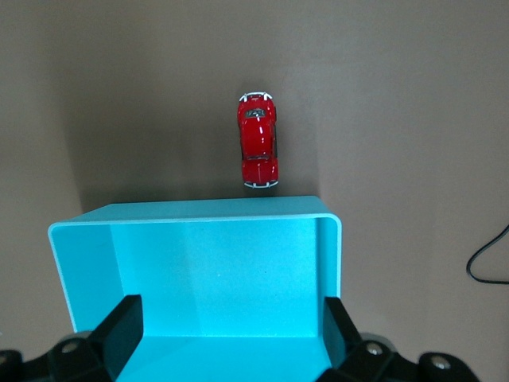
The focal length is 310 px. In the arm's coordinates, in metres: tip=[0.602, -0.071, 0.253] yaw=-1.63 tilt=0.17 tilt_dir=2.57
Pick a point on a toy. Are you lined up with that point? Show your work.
Toy: at (257, 117)
Going straight down, the gripper lands at: (261, 188)
Offset right in the picture ≈ -0.004 m
Offset up in the picture ≈ 0.091 m
Picture right, in the arm's axes = (cos(yaw), sin(yaw)) = (cos(-1.63), sin(-1.63)) = (-0.059, -0.998)
Picture up, in the arm's axes = (-sin(yaw), cos(yaw)) = (0.998, -0.059)
Move = offset right · picture right + offset up · picture up = -0.004 · (-0.059, -0.998) + 0.091 · (0.998, -0.059) = (0.091, -0.001) m
New position = tip + move = (0.602, -0.071) + (0.091, -0.001) = (0.693, -0.072) m
Distance to move = √(0.091² + (-0.001)²) = 0.091 m
Lined up (within 0.02 m)? 0.091 ≥ 0.02, so no
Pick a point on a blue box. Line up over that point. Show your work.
Blue box: at (232, 276)
Going straight down, the gripper lands at: (261, 188)
Offset right in the picture ≈ -0.044 m
Offset up in the picture ≈ -0.134 m
Picture right, in the arm's axes = (cos(yaw), sin(yaw)) = (cos(-1.63), sin(-1.63)) = (-0.059, -0.998)
Picture up, in the arm's axes = (-sin(yaw), cos(yaw)) = (0.998, -0.059)
Move = offset right · picture right + offset up · picture up = -0.044 · (-0.059, -0.998) + (-0.134) · (0.998, -0.059) = (-0.131, 0.052) m
New position = tip + move = (0.602, -0.071) + (-0.131, 0.052) = (0.471, -0.019) m
Distance to move = √((-0.131)² + 0.052²) = 0.141 m
Lined up before the move (within 0.02 m)? 0.141 ≥ 0.02, so no
